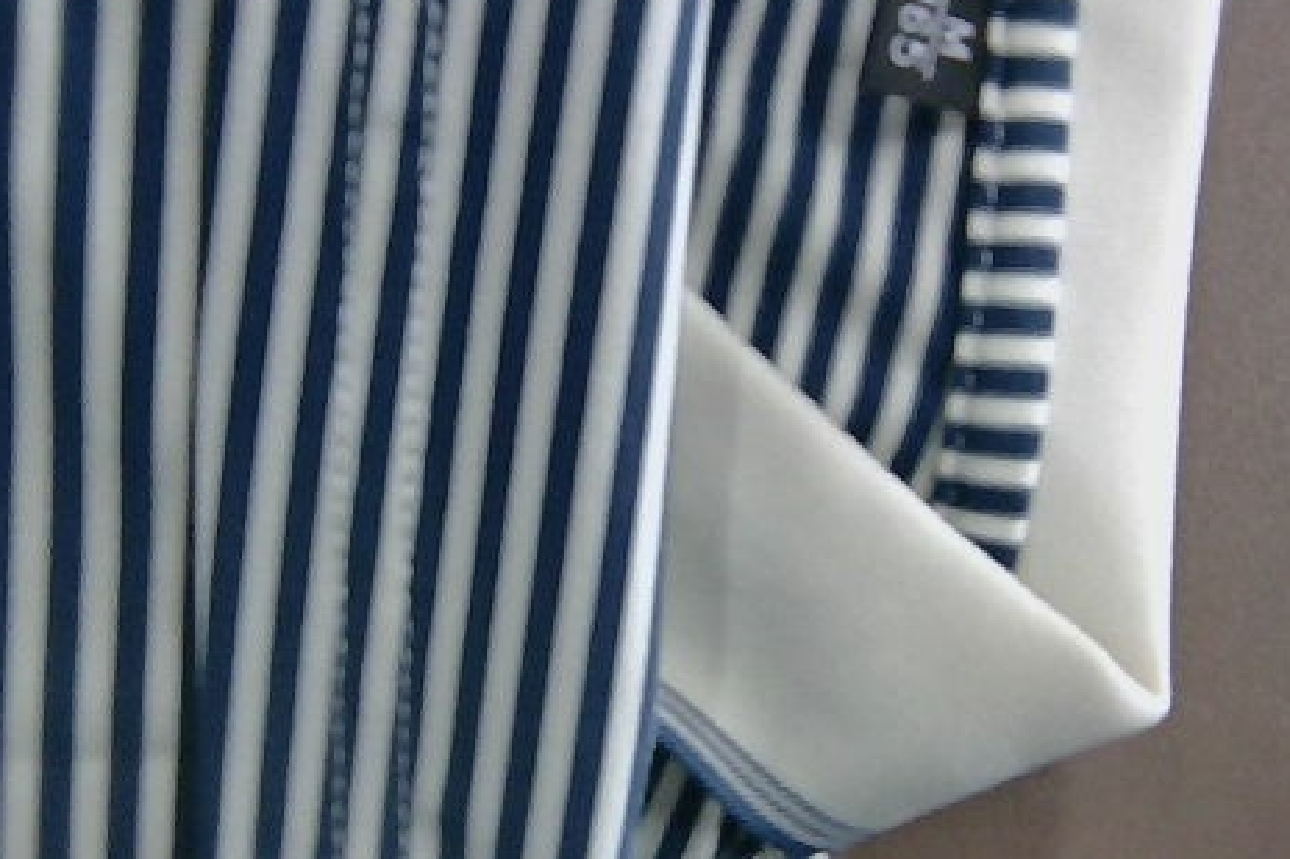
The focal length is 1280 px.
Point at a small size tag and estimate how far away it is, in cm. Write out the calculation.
Location: (921, 59)
Edge pixels: (876, 22), (982, 48)
Size in the image = sqrt((982 - 876)**2 + (48 - 22)**2) = 109 px
True size ~ 1.2 cm
Distance from the camera = focal length * true size / size in the image = 1280 * 1.2 / 109 = 14.1 cm
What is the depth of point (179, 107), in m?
0.120
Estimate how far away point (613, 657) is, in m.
0.125
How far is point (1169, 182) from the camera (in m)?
0.145
